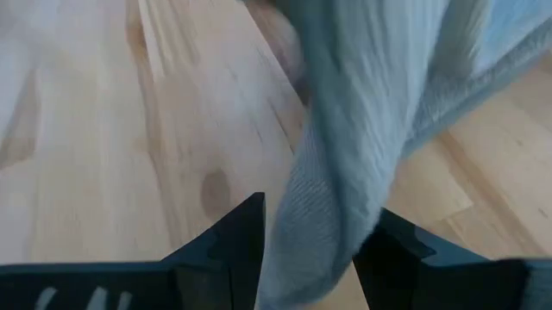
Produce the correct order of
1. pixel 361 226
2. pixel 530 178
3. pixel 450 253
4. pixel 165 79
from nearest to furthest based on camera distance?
pixel 450 253
pixel 361 226
pixel 530 178
pixel 165 79

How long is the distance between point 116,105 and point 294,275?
178 millimetres

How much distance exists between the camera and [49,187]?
17.7 cm

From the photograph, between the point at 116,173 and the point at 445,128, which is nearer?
the point at 445,128

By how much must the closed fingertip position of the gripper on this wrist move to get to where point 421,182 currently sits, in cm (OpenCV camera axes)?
(5.6, -0.6, 2.3)

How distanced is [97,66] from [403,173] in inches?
9.71

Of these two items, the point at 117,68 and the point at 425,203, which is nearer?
the point at 425,203

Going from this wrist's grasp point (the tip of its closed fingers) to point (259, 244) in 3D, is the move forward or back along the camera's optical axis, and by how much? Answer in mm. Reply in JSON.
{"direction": "back", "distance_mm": 20}

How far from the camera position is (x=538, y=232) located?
113mm

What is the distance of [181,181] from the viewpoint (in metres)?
0.160

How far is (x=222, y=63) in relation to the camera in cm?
20.2

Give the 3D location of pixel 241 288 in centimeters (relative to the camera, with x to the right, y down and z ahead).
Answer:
(-0.9, 3.2, 6.8)

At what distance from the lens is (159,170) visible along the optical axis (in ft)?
0.546

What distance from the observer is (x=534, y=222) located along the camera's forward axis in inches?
4.54

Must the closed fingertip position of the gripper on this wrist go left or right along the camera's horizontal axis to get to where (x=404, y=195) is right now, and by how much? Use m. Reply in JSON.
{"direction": "right", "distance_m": 0.048}

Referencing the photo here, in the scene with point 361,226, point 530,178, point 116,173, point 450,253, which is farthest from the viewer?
point 116,173

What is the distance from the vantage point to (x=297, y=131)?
16.0 cm

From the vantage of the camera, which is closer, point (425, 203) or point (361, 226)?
point (361, 226)

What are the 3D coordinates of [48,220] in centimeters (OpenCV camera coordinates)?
(-13.8, 3.8, 16.5)

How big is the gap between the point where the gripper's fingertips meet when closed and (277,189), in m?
0.038

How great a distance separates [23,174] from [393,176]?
9.23 inches

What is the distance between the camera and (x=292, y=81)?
17.9 cm

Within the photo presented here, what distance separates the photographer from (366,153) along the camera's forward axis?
95 millimetres

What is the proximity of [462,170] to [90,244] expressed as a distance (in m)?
0.195

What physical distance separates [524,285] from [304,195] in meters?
0.068

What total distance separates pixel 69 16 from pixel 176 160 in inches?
9.42

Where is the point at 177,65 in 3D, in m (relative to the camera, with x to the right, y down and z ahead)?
(-0.078, -0.069, 0.211)
